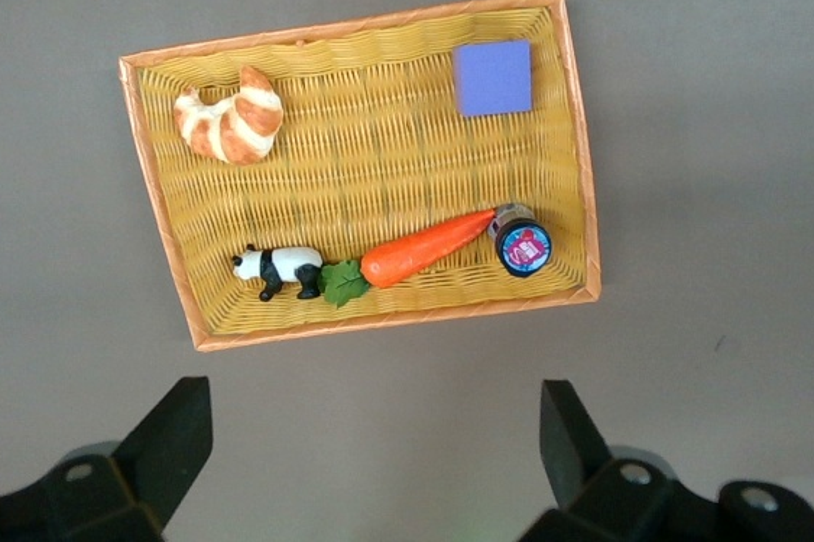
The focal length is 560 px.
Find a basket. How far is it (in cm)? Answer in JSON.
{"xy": [375, 159], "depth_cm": 56.3}
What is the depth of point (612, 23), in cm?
54.0
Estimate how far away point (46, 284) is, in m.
0.595
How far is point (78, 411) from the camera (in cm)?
62.3
